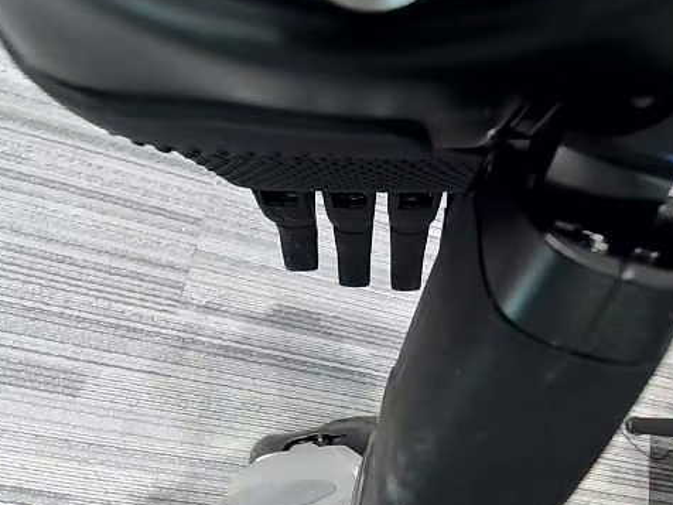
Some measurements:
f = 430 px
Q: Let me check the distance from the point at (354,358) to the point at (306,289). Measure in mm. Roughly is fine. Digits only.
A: 106
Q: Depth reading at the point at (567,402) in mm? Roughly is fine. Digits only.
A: 60
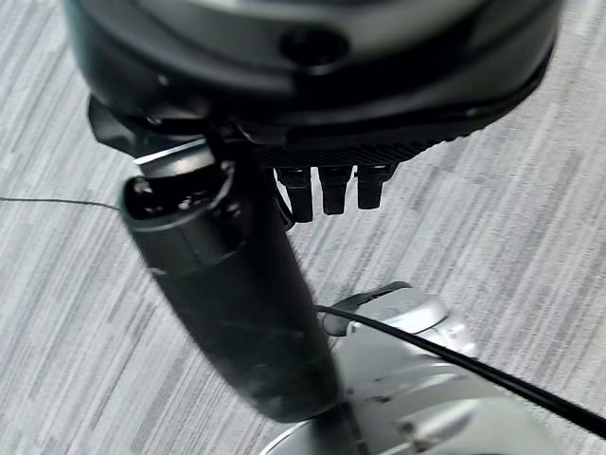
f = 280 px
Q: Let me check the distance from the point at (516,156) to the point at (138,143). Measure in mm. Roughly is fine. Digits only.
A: 691
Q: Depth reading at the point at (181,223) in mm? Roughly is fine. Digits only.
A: 62
